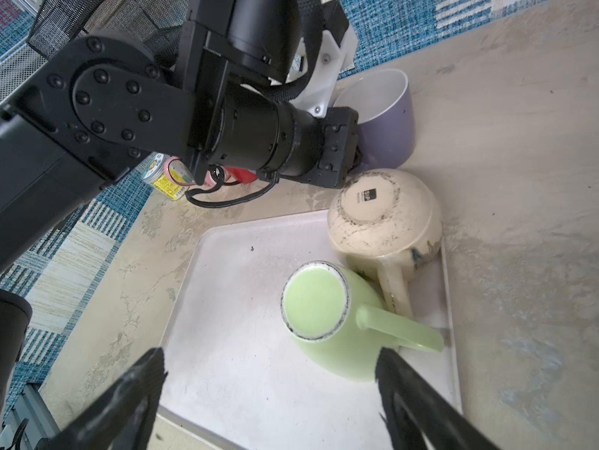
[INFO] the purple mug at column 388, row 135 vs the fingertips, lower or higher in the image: Higher.
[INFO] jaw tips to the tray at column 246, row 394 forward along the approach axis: 113 millimeters.
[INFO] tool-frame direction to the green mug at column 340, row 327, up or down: Down.
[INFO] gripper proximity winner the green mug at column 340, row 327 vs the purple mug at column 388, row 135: The green mug.
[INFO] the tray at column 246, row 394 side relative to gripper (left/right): Left.
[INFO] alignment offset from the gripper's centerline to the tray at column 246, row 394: 26 millimeters left, 207 millimeters down.
